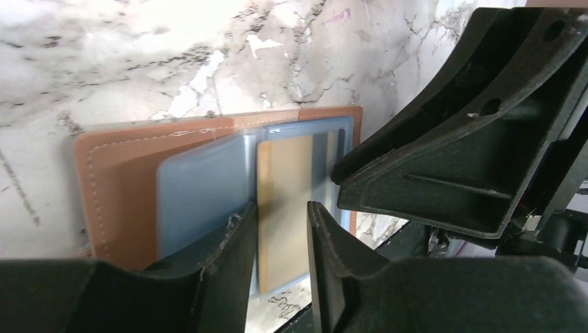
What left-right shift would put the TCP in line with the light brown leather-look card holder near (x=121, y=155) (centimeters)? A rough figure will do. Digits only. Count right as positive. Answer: -5
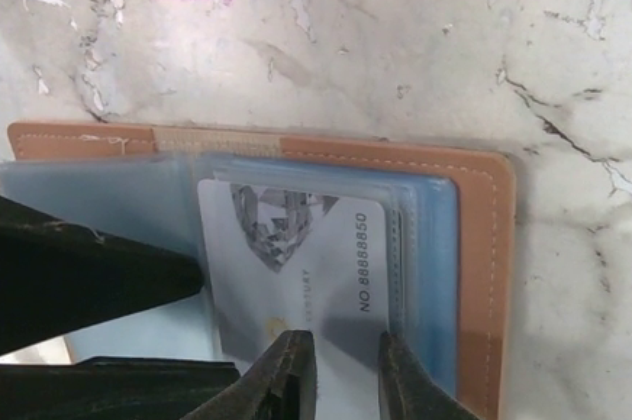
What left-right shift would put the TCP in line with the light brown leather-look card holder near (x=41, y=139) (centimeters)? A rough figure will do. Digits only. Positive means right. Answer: -10
